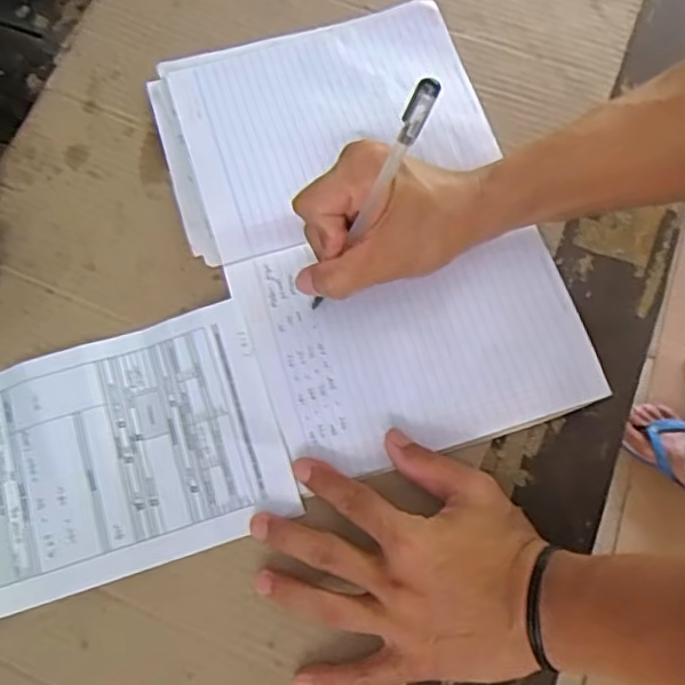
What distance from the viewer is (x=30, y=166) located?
0.460 m

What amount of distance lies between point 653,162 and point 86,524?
1.296 ft

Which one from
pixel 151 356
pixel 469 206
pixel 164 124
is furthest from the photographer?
pixel 164 124

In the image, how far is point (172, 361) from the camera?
16.82 inches

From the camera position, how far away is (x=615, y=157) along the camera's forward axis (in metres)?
0.379

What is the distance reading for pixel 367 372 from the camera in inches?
16.59

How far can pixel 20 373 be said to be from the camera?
0.421 meters

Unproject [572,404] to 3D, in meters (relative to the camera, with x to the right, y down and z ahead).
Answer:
(0.140, 0.038, 0.407)

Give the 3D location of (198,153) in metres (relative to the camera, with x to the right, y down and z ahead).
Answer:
(-0.102, -0.134, 0.461)

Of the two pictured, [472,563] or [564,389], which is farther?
[564,389]

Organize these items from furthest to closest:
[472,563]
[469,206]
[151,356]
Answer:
[151,356], [469,206], [472,563]

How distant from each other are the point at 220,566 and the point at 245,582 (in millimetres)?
18

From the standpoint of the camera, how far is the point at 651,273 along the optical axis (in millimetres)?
446

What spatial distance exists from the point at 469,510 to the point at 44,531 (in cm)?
25.4

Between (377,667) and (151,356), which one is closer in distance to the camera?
(377,667)

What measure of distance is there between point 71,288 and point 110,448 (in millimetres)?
114

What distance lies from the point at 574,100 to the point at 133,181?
0.323 meters

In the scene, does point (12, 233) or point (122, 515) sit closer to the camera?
point (122, 515)

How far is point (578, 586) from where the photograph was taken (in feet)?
1.015

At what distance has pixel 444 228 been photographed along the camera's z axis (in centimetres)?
38.0

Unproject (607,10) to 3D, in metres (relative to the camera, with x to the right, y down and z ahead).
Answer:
(0.201, -0.252, 0.501)

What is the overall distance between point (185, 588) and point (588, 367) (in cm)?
27.9

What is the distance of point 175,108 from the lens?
0.472 metres
